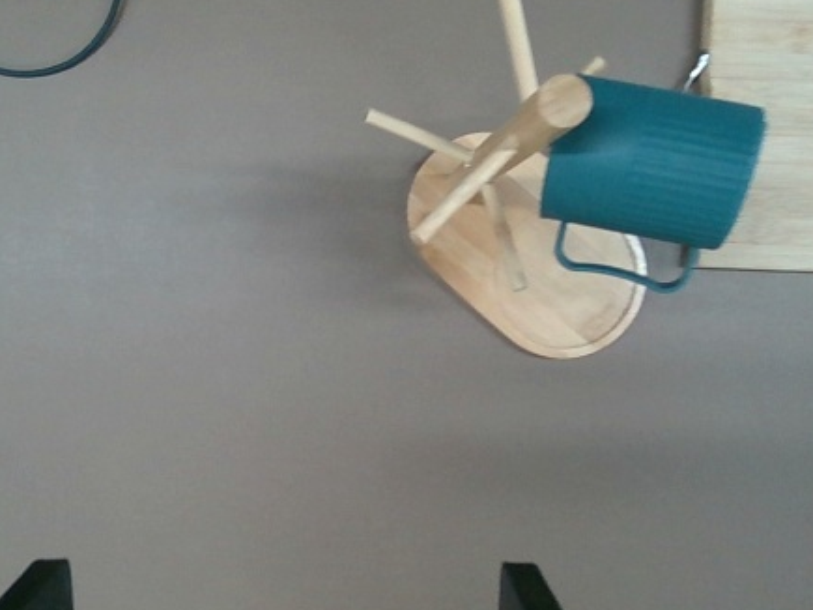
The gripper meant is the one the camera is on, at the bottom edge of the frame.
Operator: Tell me the sideways offset of the cup at <653, 163> relative to the end effector. (in millimetres) Answer in JSON. Count right as positive.
Robot: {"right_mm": 166}
Operator: remaining end effector advance to the cup at <653, 163> (millimetres)? Answer in JSON.
Robot: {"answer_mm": 198}
Operator: Which way in the onboard image, up or down, gets the tool pointing at the cup at <653, 163>? Answer in JSON.
Robot: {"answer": "up"}
